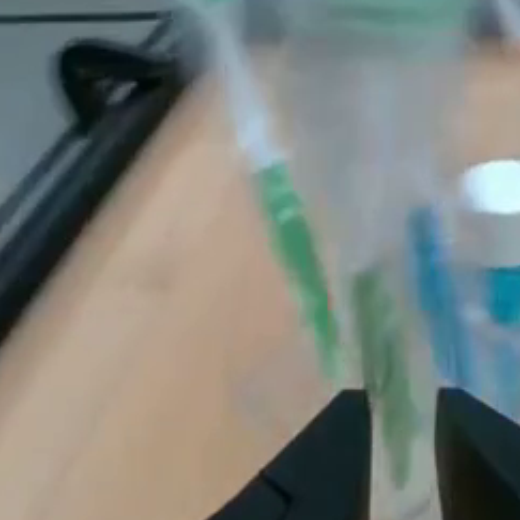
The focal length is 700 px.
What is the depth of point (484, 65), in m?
0.393
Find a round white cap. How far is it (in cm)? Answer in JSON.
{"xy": [510, 185], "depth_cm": 17.8}
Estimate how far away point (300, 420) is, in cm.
25.2
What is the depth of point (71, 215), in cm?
34.1
